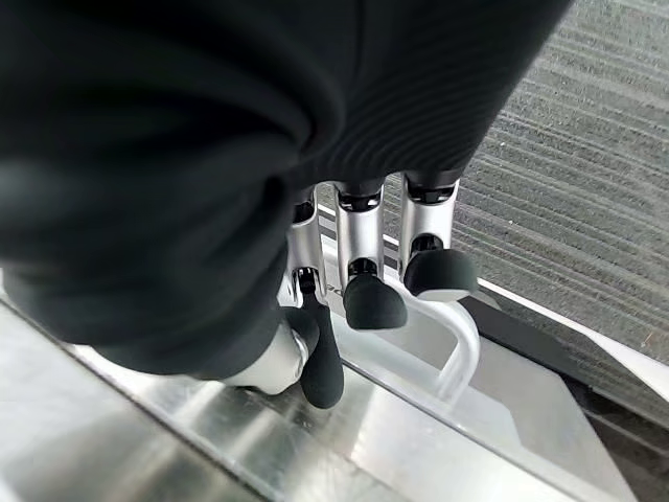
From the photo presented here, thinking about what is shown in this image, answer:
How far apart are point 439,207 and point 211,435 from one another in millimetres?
115

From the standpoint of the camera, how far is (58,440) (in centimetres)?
7.4

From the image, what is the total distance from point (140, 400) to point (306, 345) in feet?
0.225

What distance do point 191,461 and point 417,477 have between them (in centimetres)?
8.2

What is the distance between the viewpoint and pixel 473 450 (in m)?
0.132

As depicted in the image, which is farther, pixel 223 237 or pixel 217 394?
pixel 217 394

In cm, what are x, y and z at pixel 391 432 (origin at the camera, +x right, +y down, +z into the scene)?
(2.8, 6.3, 12.7)

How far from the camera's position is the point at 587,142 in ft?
1.796

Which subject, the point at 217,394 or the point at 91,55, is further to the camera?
the point at 217,394

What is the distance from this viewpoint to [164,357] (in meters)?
0.071

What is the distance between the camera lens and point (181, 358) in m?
0.072

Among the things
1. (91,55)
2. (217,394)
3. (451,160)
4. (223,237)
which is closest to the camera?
(91,55)

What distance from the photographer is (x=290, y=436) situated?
98 mm

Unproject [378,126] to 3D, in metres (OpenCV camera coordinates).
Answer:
(0.014, -0.033, 0.078)

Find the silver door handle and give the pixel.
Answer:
(460, 357)

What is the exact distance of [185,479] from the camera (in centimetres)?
10.5

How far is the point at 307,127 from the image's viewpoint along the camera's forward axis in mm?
68
